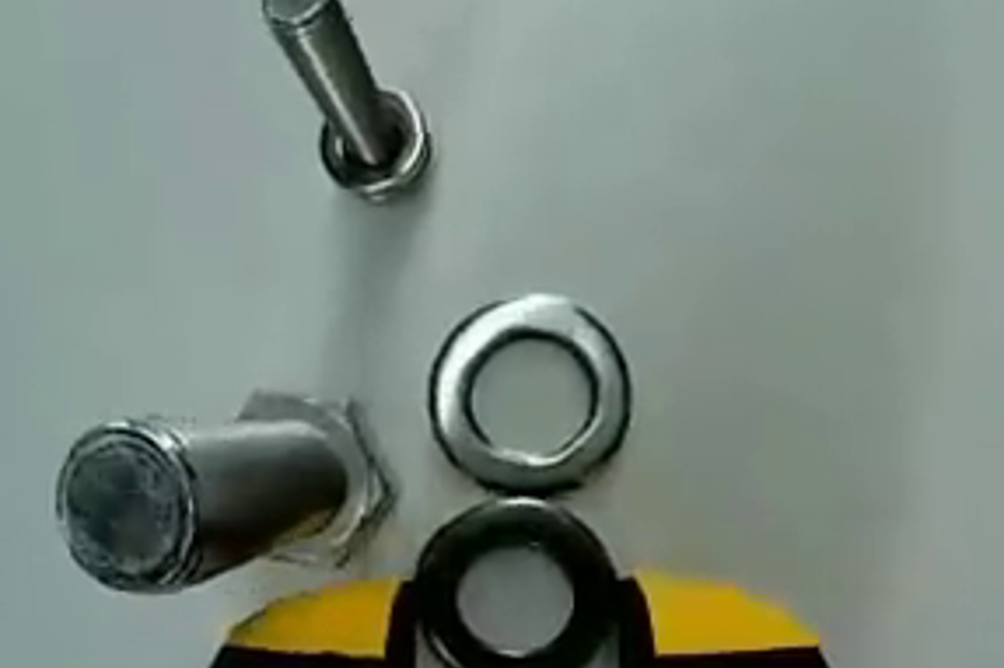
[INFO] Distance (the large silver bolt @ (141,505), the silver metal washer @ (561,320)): 8.5 cm
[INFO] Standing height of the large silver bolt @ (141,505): 6.8 cm
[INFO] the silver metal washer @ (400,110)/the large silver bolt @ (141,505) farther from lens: the silver metal washer
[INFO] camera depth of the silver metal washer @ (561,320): 13.5 cm
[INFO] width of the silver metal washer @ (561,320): 3.5 cm
